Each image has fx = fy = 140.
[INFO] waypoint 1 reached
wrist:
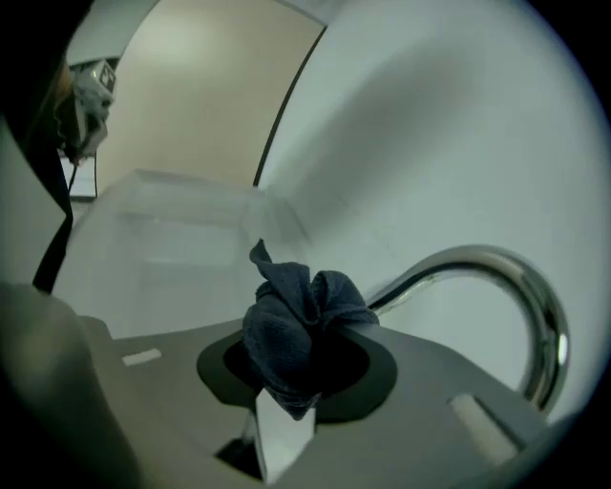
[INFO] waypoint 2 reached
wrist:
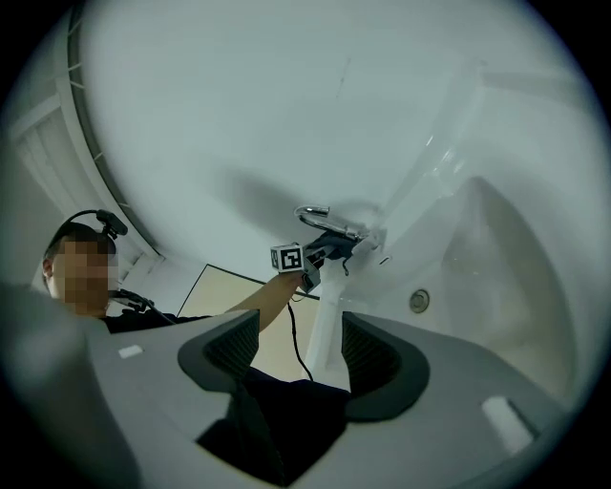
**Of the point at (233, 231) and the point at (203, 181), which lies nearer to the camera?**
That's the point at (203, 181).

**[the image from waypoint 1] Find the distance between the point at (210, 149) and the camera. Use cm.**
Somewhere near 56.2 cm.

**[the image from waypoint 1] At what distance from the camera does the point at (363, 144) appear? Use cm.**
That's 23.5 cm.

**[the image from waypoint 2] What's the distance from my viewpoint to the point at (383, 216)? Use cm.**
Looks like 39.6 cm.

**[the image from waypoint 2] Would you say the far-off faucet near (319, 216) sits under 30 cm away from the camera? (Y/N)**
N

